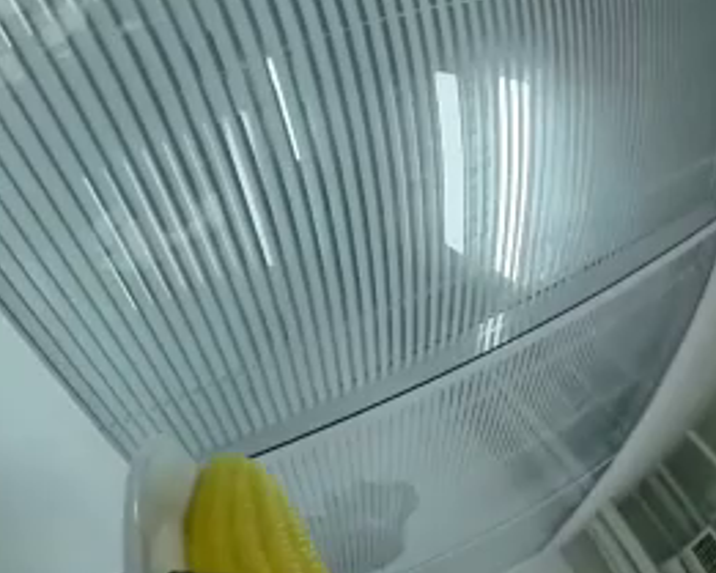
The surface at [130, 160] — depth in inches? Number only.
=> 13.9
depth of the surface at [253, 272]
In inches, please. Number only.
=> 19.1
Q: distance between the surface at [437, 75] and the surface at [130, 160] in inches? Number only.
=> 13.8
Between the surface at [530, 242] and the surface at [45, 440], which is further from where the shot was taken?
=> surface at [530, 242]
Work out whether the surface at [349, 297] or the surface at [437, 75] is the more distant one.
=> surface at [349, 297]
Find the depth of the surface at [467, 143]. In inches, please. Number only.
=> 22.3
